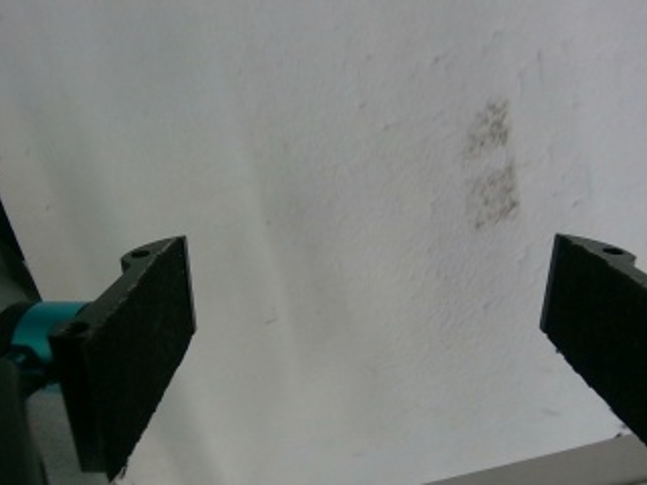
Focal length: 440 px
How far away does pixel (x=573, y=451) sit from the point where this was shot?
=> 8.8 inches
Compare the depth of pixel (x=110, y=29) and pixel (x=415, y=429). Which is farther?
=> pixel (x=415, y=429)
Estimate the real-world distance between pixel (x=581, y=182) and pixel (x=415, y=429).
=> 5.5 inches
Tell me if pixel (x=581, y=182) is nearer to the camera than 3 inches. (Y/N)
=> N
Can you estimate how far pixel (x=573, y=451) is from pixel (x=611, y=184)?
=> 5.3 inches
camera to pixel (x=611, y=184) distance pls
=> 7.8 inches
